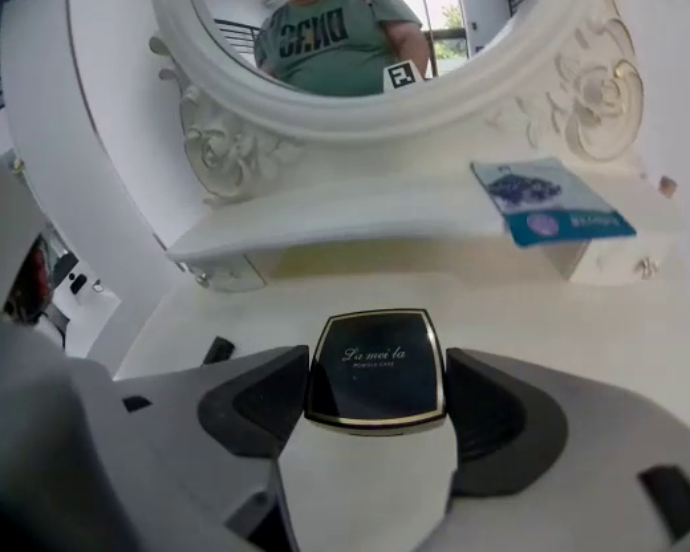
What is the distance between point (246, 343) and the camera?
234 mm

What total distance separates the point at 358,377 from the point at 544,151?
28.9 centimetres

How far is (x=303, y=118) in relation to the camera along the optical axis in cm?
18.5

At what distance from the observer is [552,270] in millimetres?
160

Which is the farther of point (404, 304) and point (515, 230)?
point (404, 304)

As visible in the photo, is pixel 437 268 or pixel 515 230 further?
pixel 437 268

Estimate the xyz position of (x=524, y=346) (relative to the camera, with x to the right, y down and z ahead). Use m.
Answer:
(0.156, 0.069, 0.133)

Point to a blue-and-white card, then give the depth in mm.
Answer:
[552, 202], 103 mm

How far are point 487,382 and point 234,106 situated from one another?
1.135ft

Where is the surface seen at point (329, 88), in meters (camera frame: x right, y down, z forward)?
(-0.026, -0.221, 0.180)

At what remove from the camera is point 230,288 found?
0.979 feet

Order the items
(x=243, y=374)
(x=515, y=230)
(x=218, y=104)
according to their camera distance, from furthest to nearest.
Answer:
(x=218, y=104) → (x=515, y=230) → (x=243, y=374)

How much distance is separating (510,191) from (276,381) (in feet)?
0.705

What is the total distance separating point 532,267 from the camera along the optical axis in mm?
174

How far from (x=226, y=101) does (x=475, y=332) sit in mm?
389

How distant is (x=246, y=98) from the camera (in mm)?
178

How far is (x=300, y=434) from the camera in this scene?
5.91 inches

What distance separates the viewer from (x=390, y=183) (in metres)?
0.205
